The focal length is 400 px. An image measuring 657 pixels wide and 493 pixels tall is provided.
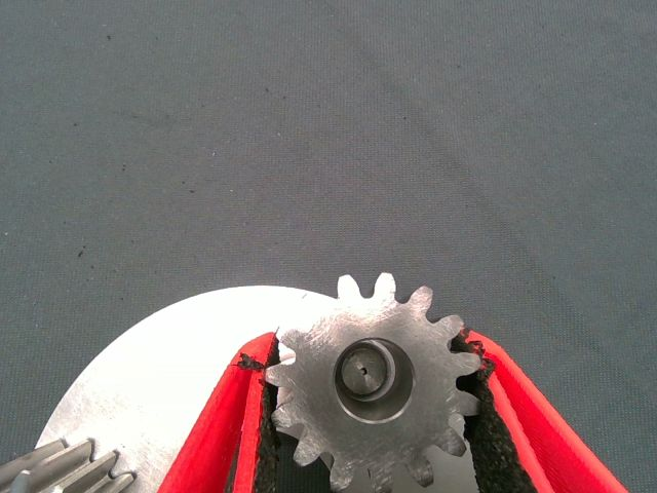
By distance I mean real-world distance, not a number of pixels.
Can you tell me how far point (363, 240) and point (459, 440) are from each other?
8.1 centimetres

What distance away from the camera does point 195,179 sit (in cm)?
14.2

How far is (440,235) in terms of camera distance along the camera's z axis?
0.474 feet

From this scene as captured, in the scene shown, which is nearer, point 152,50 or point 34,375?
point 34,375

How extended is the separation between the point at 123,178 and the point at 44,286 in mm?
45

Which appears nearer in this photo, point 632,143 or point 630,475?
point 630,475

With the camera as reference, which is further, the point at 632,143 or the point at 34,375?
the point at 632,143

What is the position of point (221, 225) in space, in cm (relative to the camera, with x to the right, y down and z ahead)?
(-4.0, -0.5, 13.9)

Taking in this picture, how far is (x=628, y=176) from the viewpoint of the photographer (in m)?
0.154

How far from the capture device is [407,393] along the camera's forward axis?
7.3 cm

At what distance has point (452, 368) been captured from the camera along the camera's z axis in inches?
2.90

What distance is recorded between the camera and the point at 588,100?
158mm

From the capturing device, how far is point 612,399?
13.9cm

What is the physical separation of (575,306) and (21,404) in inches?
7.56

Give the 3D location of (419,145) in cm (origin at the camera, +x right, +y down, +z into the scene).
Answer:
(3.2, -3.6, 15.0)

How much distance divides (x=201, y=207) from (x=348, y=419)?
0.315 feet

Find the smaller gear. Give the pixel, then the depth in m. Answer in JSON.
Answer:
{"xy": [375, 381], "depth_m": 0.079}

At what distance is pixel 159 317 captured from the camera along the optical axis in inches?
5.11
